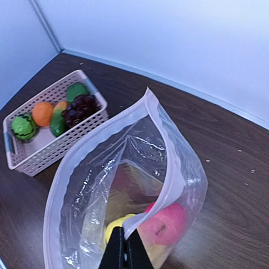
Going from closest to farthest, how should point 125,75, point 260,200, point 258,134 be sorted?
1. point 260,200
2. point 258,134
3. point 125,75

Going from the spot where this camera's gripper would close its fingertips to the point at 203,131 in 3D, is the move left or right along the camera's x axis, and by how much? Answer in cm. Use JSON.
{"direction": "right", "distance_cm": 17.3}

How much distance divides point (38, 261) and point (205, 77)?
2.088 feet

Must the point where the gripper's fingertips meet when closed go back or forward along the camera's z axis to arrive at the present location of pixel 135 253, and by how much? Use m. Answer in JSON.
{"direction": "back", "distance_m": 0.026}

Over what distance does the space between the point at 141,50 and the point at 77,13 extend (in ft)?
0.922

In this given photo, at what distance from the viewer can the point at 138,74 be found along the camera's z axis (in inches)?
23.60

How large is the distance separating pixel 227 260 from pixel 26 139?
1.989ft

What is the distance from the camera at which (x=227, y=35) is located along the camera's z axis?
1.114 ft

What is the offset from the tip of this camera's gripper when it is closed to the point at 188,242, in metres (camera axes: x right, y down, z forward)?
(0.113, 0.160, 0.235)

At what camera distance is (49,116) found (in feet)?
1.684

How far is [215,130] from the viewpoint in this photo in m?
0.447

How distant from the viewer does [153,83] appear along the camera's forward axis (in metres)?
0.567

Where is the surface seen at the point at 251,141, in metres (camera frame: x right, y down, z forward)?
(0.290, 0.019, 0.410)

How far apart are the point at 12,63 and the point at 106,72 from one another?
17.30 inches

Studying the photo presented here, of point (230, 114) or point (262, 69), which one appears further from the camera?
point (230, 114)

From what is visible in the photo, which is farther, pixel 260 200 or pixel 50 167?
pixel 50 167

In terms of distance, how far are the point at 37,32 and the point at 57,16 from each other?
0.142 metres

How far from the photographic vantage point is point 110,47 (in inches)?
24.35

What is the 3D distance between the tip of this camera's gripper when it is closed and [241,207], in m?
0.352

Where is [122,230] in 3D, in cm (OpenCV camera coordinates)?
(-0.6, 4.7, 8.6)

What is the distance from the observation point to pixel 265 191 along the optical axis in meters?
0.343

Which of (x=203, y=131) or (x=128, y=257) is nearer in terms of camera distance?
(x=128, y=257)

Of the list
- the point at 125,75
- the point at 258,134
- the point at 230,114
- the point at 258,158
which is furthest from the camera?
the point at 125,75

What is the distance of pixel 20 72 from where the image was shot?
72.1cm

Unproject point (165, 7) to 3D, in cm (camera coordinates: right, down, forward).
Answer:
(7.6, -29.8, 37.6)

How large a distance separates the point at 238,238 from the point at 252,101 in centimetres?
33.5

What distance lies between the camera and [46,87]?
67.0 cm
